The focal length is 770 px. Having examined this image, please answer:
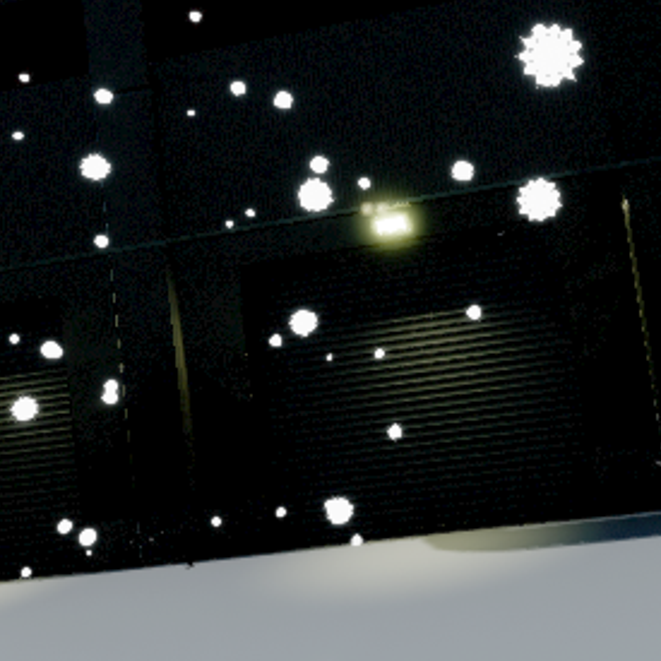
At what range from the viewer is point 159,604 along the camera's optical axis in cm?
1058

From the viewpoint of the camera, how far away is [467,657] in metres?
6.98

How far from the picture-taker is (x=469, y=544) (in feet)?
34.5

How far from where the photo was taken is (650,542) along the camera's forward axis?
910 cm

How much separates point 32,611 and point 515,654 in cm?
719

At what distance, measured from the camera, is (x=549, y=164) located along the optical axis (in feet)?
35.6

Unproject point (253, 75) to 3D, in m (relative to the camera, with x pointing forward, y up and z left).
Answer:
(12.28, 4.10, 1.11)

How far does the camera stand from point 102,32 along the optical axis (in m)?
12.8

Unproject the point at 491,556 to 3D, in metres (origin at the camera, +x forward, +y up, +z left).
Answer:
(9.80, -2.82, -2.13)

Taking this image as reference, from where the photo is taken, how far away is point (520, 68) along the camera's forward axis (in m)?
11.0

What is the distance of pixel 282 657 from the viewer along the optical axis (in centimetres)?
794

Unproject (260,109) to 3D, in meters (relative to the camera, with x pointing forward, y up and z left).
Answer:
(12.26, 3.55, 0.99)

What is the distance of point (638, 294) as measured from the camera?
1036 centimetres
